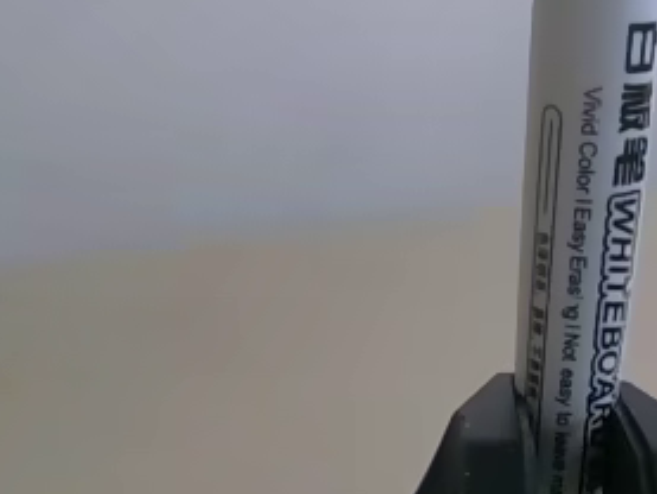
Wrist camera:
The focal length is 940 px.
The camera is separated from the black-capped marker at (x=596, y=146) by 10.1cm.
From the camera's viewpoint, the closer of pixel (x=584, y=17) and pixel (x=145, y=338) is pixel (x=584, y=17).
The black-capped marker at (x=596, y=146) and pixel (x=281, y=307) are 80.8cm apart.
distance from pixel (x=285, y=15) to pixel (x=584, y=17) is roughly 96.7cm
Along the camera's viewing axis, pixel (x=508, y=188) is 112.2cm out.
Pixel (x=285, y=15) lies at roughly 103.7cm from the camera.
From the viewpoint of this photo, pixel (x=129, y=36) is 102.2cm away.
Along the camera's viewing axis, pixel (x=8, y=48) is 101.0cm out.
